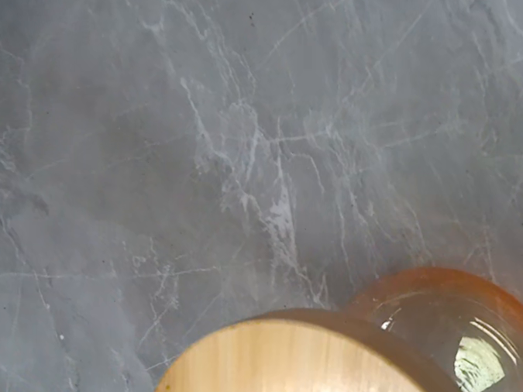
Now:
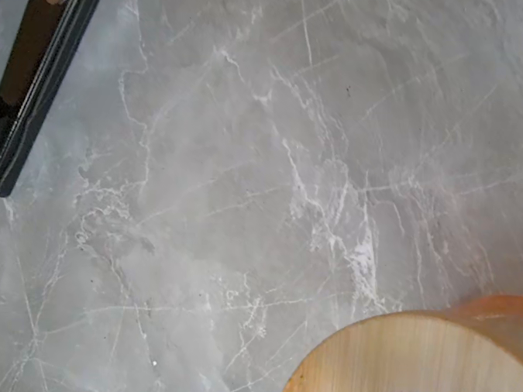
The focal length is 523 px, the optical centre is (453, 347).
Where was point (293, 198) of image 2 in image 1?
[197, 149]
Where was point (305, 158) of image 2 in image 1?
[208, 101]
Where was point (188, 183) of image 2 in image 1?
[78, 131]
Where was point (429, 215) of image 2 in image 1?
[351, 171]
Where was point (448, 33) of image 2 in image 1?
out of view
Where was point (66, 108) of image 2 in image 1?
out of view
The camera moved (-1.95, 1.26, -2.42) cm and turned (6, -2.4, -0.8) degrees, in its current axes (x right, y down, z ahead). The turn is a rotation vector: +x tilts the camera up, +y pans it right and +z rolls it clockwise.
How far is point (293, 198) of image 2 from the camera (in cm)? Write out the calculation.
In image 1: (197, 149)
Lens distortion: small, but non-square pixels can throw off triangulation
Depth ~ 26.1 cm
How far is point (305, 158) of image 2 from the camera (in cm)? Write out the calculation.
In image 1: (208, 101)
Lens distortion: small, but non-square pixels can throw off triangulation
Depth ~ 25.6 cm
